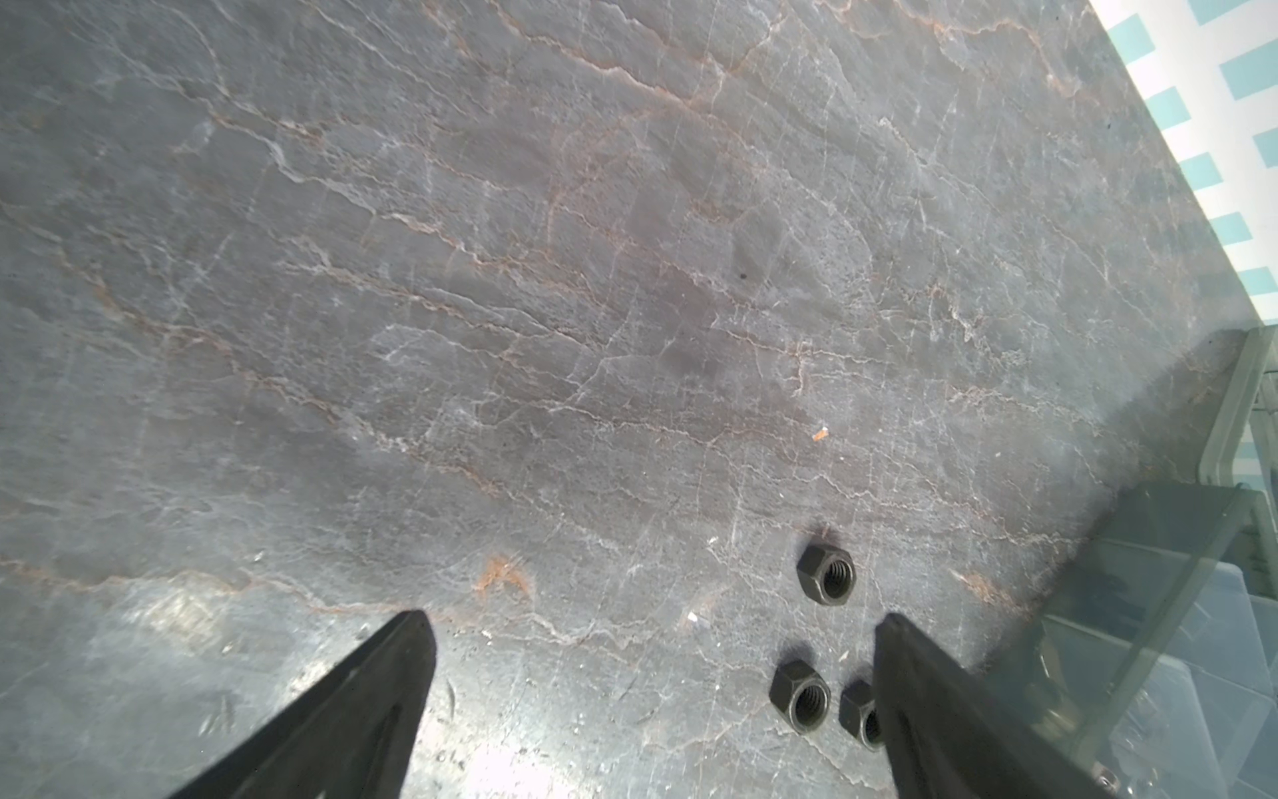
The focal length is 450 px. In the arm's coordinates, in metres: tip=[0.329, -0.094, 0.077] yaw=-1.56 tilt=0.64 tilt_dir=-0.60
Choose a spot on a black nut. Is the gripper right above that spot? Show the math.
Black nut: at (858, 717)
Where the gripper would land: (571, 551)
Error right in the image ≈ 0.119 m
Error up in the image ≈ -0.076 m
Image right, in the arm's axes = (cos(yaw), sin(yaw)) = (cos(-1.56), sin(-1.56)) = (0.011, -1.000)
Image up, in the arm's axes = (-sin(yaw), cos(yaw)) = (1.000, 0.011)
Move = error right × image right + error up × image up = 0.119 × (0.011, -1.000) + (-0.076) × (1.000, 0.011) = (-0.075, -0.120) m
New position = tip + move = (0.329, -0.094) + (-0.075, -0.120) = (0.254, -0.214) m
Distance to move = √((-0.075)² + (-0.120)²) = 0.142 m
Lined up (within 0.02 m)? 0.142 ≥ 0.02, so no
